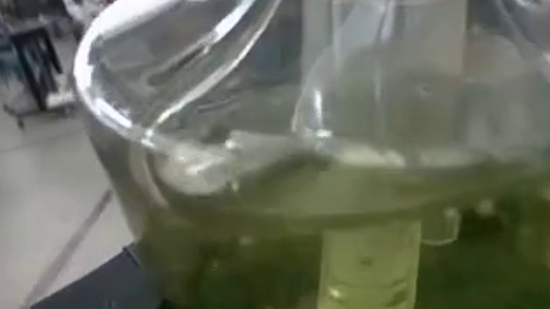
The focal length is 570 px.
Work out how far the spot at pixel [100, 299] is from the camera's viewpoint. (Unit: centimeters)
Depth: 6 cm.

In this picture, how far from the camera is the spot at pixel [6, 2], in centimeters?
Its depth is about 512 cm.

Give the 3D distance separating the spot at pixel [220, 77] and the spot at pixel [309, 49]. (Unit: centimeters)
About 1 cm.

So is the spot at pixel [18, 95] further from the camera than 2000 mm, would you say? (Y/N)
Y

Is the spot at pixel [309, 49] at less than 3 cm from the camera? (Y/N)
N

